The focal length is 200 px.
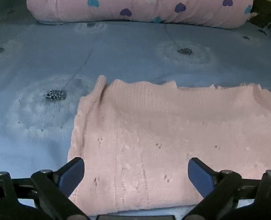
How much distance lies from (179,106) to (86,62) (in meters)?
0.255

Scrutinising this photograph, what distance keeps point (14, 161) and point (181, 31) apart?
2.088 ft

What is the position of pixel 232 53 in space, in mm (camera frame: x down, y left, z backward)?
(-180, -302, -559)

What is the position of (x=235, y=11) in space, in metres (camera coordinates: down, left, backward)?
(-0.376, -0.377, -0.625)

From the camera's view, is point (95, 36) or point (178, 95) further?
point (95, 36)

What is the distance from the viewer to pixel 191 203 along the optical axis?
0.651 ft

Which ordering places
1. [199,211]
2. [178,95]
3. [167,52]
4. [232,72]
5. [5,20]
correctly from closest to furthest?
1. [199,211]
2. [178,95]
3. [232,72]
4. [167,52]
5. [5,20]

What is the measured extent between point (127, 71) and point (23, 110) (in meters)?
0.237

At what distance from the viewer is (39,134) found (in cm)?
28.8

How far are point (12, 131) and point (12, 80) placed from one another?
17.7 cm

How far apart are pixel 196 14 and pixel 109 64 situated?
41.7 centimetres

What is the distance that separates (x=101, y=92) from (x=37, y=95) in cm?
14.0

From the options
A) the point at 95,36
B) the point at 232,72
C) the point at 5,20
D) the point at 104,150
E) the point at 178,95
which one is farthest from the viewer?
the point at 5,20

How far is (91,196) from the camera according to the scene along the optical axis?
0.195 m

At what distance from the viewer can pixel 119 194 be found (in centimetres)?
19.6

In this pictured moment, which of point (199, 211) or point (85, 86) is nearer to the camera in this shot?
point (199, 211)

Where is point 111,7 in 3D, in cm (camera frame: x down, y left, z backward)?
(-35.2, 8.3, -62.6)

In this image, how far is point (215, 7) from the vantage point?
24.35 inches

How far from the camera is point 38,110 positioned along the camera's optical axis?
0.329 metres

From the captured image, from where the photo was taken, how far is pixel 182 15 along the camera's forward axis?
65.6cm

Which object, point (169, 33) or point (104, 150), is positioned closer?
point (104, 150)

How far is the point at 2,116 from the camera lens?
315mm

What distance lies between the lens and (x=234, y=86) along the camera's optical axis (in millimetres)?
414
